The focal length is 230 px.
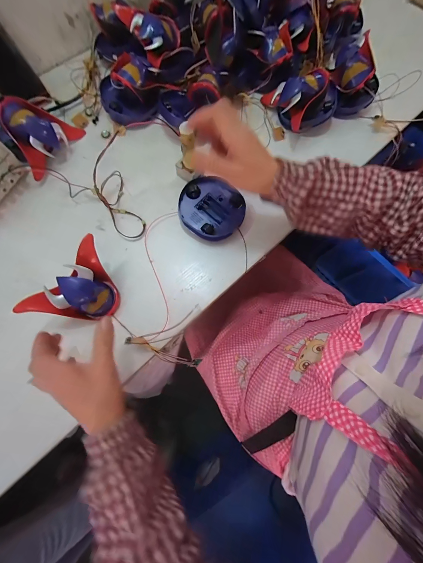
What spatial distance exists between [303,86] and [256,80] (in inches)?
4.15

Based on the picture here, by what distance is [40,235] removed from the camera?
1.253 ft

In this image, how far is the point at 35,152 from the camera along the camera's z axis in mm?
376

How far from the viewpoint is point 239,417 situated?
44.9 centimetres

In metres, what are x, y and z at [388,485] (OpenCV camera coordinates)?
(0.114, 0.131, 0.145)

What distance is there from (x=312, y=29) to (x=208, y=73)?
23.7cm

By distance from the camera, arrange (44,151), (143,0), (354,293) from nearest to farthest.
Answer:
(44,151), (143,0), (354,293)

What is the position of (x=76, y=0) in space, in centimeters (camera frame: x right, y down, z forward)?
(-26.1, -54.3, 43.5)

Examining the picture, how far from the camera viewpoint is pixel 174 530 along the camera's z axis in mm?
213

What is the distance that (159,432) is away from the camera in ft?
2.909

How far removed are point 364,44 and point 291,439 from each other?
0.676m

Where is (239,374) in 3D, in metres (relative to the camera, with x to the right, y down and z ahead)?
(0.058, 0.189, 0.459)

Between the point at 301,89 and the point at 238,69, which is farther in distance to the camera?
the point at 238,69

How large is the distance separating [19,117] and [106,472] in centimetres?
51.6

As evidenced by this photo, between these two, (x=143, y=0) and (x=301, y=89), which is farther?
(x=143, y=0)

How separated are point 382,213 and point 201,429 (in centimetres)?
100.6

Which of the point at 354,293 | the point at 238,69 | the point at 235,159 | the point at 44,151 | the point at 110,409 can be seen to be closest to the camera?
the point at 110,409

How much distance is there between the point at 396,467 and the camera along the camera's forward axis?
14.9 cm

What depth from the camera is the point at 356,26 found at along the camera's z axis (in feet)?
1.606

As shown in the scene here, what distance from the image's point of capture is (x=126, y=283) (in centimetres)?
38.2

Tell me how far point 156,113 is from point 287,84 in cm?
24.4

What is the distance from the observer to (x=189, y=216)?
1.253 ft

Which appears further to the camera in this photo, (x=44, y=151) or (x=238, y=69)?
(x=238, y=69)
